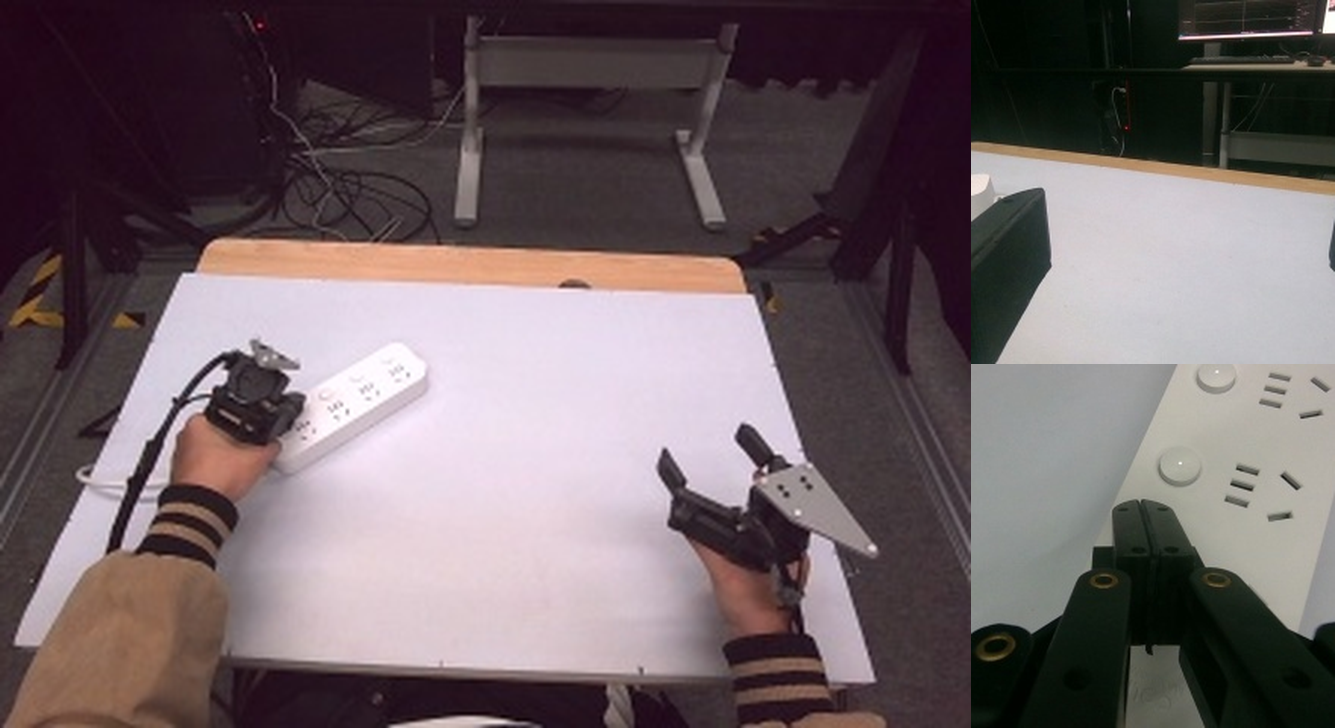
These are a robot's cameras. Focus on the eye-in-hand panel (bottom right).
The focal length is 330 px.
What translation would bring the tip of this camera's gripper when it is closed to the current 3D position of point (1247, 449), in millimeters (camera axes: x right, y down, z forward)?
(37, -38, 14)

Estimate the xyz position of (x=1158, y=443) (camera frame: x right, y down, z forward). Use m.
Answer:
(0.002, -0.040, 0.129)

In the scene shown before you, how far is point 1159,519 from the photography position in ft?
0.313

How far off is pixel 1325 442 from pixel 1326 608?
0.207ft

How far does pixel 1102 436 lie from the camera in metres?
0.167

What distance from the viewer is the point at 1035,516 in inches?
6.02

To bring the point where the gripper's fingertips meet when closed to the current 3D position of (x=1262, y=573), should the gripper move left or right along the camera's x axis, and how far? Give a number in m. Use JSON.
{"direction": "right", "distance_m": 0.037}

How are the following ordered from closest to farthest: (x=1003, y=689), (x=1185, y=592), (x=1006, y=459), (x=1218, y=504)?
(x=1003, y=689) → (x=1185, y=592) → (x=1218, y=504) → (x=1006, y=459)

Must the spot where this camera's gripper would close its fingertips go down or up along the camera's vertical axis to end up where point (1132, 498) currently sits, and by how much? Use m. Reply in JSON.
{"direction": "up", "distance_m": 0.019}

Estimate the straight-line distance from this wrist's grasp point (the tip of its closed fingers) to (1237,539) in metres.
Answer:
0.031

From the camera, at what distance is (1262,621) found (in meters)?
0.065

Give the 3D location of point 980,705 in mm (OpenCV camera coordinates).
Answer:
(-26, 24, 46)

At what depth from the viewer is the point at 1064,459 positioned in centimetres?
16.3

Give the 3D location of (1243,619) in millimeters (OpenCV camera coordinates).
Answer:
(17, 14, 66)

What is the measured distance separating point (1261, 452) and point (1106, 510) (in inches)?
2.73

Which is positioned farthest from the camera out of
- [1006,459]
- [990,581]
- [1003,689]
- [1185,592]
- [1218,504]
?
[1006,459]

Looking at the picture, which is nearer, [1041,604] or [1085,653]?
[1085,653]

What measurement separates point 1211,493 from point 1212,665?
0.068 m

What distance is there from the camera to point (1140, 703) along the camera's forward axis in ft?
0.286

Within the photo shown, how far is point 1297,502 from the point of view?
11.8 centimetres

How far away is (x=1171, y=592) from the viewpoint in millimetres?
82

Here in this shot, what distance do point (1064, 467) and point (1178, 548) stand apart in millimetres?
102

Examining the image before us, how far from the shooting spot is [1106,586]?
2.84 inches

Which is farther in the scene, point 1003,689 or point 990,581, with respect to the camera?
point 990,581

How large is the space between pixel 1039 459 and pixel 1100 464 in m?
0.032
